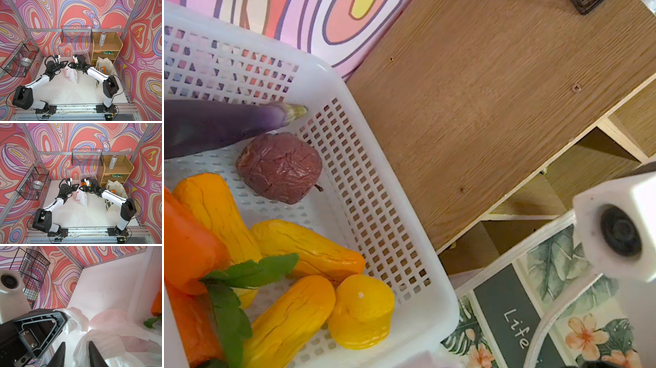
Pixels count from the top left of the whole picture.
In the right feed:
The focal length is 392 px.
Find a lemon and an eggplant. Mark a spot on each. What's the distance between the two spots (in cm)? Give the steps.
Lemon: pixel (361, 311), depth: about 36.8 cm
Eggplant: pixel (195, 127), depth: about 36.9 cm
Gap across the image: about 22.7 cm
Depth gap = 36.9 - 36.8 = 0.1 cm
Distance = sqrt(gap across the image^2 + depth gap^2) = sqrt(22.7^2 + 0.1^2) = 22.7 cm
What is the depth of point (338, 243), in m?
0.42
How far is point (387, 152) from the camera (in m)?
0.49
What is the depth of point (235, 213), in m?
0.34
